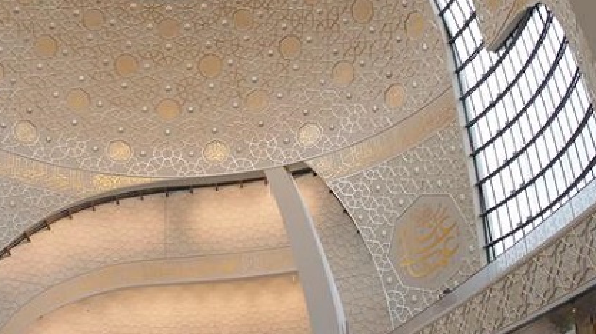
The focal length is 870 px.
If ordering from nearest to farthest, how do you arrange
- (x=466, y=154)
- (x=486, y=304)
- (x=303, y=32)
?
(x=486, y=304) → (x=466, y=154) → (x=303, y=32)

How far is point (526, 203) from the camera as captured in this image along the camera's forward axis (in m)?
29.9

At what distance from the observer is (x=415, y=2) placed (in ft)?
119

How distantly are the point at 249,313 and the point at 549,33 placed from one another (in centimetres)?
2345

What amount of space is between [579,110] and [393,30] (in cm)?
1241

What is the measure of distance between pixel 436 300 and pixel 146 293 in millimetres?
18800

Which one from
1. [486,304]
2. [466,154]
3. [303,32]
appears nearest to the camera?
[486,304]

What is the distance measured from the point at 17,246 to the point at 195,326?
33.1ft

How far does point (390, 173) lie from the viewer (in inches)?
1450

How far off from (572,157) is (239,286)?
22.1 meters

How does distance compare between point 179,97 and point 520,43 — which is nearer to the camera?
point 520,43

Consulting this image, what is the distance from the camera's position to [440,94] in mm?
35243

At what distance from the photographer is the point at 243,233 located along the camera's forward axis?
43.6m

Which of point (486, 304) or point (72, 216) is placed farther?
point (72, 216)

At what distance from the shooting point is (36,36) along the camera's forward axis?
38047mm

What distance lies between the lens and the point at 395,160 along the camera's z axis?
36.8 metres

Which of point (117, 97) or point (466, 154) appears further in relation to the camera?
point (117, 97)

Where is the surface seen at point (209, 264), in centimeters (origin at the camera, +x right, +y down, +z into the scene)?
(-448, 489, 4339)

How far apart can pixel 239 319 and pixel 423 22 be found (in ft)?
59.0

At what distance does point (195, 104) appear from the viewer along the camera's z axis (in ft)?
136

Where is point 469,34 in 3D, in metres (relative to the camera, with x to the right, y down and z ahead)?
(6.23, -4.92, 33.49)

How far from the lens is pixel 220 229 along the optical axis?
4363cm

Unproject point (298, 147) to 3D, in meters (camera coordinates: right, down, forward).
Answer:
(-0.09, -0.90, 40.50)
